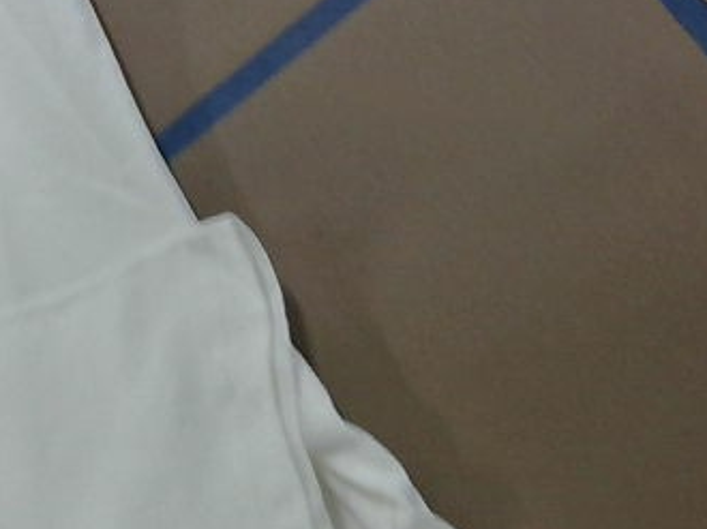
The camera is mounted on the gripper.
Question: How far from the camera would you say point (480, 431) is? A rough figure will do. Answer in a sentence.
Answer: The estimated depth of point (480, 431) from the camera is 28 centimetres.

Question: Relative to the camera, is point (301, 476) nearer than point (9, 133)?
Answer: Yes.

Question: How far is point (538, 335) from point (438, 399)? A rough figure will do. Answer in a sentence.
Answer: The straight-line distance between point (538, 335) and point (438, 399) is 3 centimetres.

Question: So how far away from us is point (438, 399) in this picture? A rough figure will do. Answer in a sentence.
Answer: The estimated depth of point (438, 399) from the camera is 28 centimetres.

